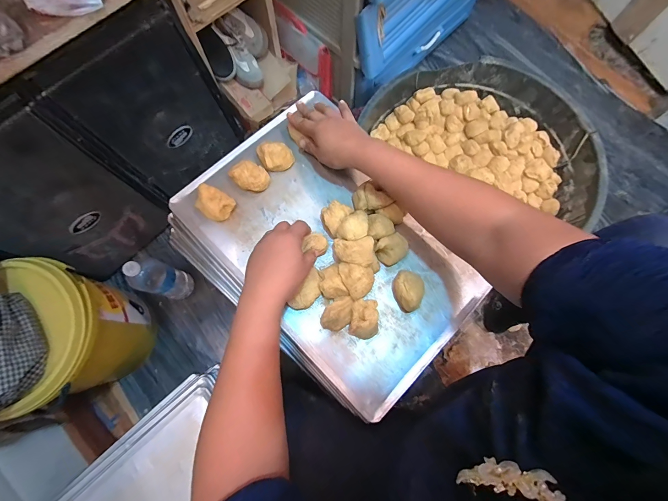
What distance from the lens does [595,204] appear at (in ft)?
2.383

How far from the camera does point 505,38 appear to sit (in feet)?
3.542

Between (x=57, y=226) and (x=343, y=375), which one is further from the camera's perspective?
(x=57, y=226)

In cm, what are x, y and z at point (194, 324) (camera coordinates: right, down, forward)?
(-39.6, 20.8, 86.1)

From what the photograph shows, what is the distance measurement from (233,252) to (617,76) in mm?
1409

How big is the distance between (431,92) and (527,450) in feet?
2.985

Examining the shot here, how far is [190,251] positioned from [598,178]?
0.945 m

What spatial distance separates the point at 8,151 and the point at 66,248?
0.787 feet

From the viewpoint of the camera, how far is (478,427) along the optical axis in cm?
27.5

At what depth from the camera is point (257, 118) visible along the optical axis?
0.842 m

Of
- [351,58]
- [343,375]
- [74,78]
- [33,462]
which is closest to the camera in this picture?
[343,375]

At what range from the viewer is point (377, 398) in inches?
16.54

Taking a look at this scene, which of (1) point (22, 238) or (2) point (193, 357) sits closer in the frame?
(1) point (22, 238)

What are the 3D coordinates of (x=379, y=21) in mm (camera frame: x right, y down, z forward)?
(105, -535, 709)

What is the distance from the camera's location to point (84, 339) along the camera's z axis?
57.7 centimetres

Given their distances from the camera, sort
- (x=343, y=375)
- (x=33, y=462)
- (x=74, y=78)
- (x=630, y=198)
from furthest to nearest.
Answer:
(x=630, y=198) > (x=33, y=462) > (x=74, y=78) > (x=343, y=375)

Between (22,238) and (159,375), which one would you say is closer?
(22,238)

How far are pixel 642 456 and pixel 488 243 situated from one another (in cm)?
21.3

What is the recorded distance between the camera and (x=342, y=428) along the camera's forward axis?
417 millimetres

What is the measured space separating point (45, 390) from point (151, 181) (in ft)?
1.543

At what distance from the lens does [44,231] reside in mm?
635

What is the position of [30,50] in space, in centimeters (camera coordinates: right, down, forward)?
(-43.2, -28.6, 43.3)

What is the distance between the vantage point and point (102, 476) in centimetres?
50.9
